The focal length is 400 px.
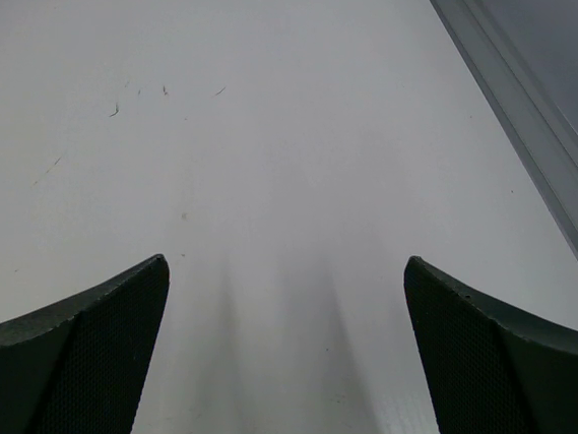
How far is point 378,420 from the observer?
201 mm

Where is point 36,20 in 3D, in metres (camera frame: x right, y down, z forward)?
(-0.246, -0.190, 0.386)

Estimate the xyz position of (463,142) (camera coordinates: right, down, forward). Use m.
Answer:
(0.133, -0.056, 0.301)

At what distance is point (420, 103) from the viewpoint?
0.325 metres

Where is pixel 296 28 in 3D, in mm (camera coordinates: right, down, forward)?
(7, -179, 379)

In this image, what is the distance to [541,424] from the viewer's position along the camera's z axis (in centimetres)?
6.9

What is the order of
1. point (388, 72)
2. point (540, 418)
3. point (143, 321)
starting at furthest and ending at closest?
1. point (388, 72)
2. point (143, 321)
3. point (540, 418)

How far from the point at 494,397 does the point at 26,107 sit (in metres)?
0.376

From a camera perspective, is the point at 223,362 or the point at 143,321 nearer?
the point at 143,321

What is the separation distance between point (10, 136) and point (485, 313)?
0.350 metres

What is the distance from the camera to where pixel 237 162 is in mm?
292

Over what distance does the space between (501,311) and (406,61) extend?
0.311 m

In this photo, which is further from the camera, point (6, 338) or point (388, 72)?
point (388, 72)

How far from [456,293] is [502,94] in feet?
1.019

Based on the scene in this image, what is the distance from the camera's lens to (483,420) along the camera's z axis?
0.090 meters

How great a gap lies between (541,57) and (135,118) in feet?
1.220

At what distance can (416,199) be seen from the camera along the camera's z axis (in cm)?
27.4

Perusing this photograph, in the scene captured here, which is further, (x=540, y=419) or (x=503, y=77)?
(x=503, y=77)

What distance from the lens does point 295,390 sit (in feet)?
0.686

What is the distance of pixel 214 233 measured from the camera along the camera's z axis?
261 millimetres

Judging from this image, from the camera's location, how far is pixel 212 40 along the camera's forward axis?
0.370m

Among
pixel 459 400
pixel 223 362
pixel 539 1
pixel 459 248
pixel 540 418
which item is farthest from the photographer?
pixel 539 1

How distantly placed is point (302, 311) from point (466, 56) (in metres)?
0.302
